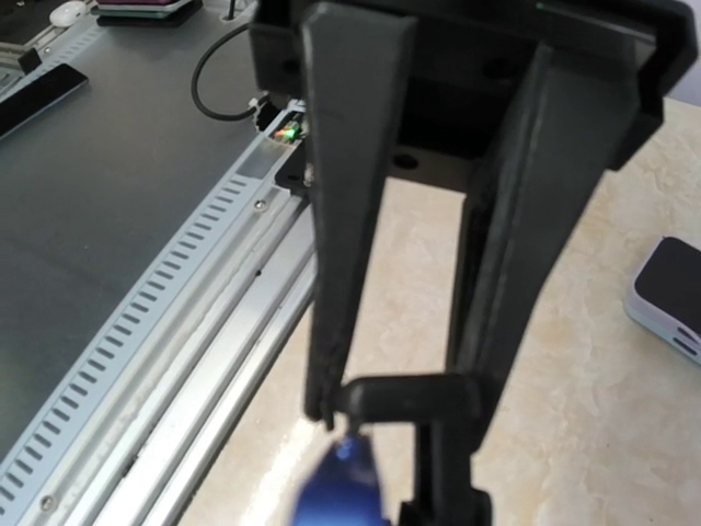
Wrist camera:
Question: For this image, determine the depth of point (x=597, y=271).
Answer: 0.391 m.

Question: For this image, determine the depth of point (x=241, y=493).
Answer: 0.319 m.

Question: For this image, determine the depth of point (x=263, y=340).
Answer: 0.384 m.

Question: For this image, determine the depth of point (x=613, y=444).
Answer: 0.314 m.

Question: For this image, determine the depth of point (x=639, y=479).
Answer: 0.298 m.

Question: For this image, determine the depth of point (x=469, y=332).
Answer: 0.101 m.

